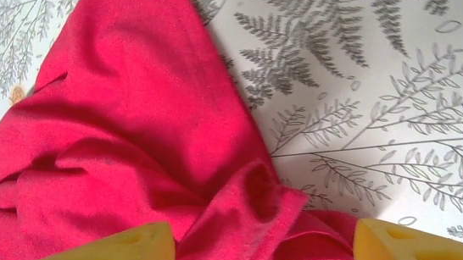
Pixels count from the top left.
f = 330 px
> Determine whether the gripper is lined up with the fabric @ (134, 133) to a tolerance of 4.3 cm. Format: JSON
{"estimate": false}
